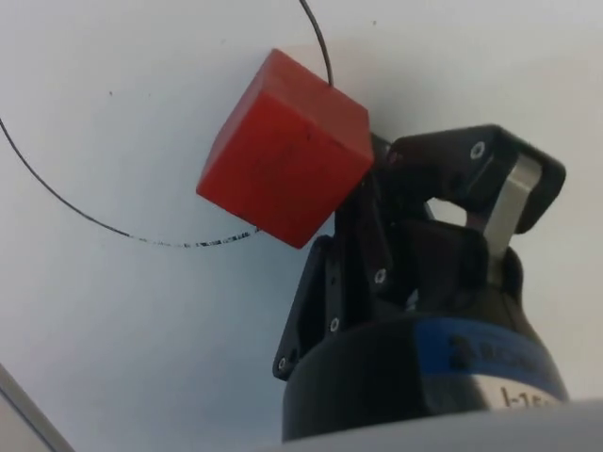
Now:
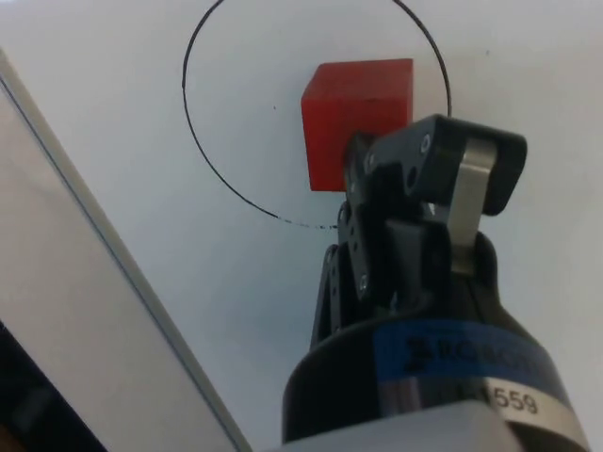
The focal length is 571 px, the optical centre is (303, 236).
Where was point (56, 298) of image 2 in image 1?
out of view
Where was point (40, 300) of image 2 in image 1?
out of view
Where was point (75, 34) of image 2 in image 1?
out of view
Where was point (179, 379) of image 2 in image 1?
[24, 439]
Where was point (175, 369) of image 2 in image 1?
[18, 427]
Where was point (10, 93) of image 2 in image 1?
out of view
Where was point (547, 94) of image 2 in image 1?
[442, 77]
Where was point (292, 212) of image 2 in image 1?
[147, 228]
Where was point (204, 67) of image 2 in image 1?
[11, 41]
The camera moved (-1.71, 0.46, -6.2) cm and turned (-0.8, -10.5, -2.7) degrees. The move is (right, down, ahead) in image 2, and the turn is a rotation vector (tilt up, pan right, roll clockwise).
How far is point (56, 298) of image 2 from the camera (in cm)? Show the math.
Same point in image 1: out of view, so can't triangulate
Estimated depth ≈ 47.4 cm
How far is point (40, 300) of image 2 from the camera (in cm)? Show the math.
Same point in image 1: out of view, so can't triangulate
Estimated depth ≈ 48.1 cm
